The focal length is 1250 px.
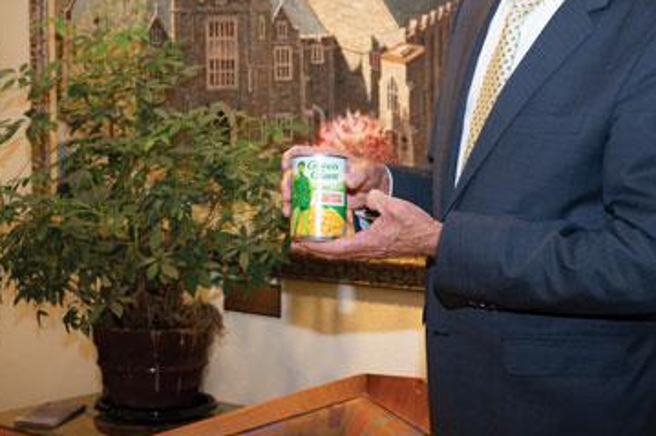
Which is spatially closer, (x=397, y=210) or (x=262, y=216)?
(x=397, y=210)

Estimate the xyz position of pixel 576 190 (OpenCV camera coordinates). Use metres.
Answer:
(0.31, -0.03, 1.56)

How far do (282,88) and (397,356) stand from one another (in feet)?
2.69

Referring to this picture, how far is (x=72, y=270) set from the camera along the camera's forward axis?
110 inches

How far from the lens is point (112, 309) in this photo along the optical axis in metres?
2.77

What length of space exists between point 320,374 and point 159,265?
36.5 inches

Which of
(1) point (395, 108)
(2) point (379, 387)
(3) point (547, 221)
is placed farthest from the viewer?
(1) point (395, 108)

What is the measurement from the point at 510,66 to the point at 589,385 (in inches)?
17.0

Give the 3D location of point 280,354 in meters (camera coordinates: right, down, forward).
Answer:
(-0.14, 0.39, 3.58)

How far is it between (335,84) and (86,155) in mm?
824

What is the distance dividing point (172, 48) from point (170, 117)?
1.14 ft

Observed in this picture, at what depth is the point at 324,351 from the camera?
348 centimetres

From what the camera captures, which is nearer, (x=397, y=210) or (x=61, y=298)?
(x=397, y=210)

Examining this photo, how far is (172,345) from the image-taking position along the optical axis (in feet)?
9.60

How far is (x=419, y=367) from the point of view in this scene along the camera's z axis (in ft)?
10.8

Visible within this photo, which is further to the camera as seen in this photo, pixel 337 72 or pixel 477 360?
pixel 337 72

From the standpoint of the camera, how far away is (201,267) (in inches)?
109

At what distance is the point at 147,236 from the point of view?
9.13 feet

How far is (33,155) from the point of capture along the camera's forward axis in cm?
407

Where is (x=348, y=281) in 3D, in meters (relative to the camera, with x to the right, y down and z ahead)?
(0.05, 0.17, 3.38)

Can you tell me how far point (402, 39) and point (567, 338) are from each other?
1818 mm

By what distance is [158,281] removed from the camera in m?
2.85

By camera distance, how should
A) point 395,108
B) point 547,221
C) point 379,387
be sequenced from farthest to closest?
1. point 395,108
2. point 379,387
3. point 547,221
